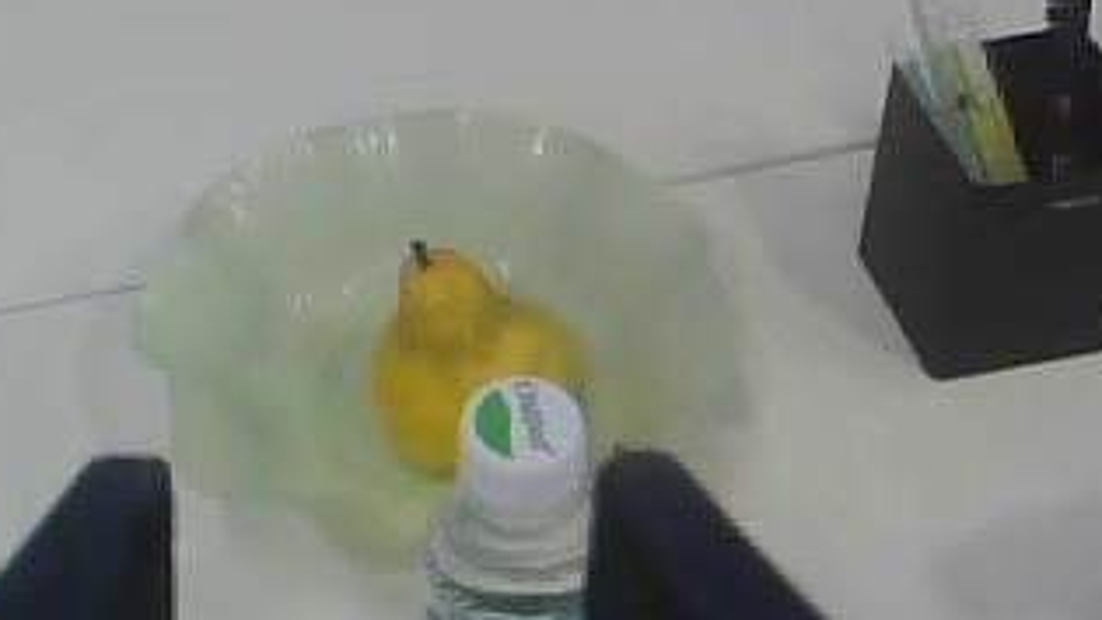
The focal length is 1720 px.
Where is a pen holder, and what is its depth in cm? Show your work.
Position in the image: (998, 278)
Opposite edges: (983, 369), (1049, 39)
Size in the image = sqrt((1049 - 983)^2 + (369 - 39)^2) = 337 px
True size: about 12.5 cm
Depth = focal length * true size / size in the image = 1720 * 12.5 / 337 = 63.8 cm
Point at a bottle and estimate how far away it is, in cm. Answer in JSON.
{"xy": [509, 541], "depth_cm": 43.5}
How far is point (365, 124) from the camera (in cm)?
70.5
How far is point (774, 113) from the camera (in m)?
0.768
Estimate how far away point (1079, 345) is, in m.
0.648
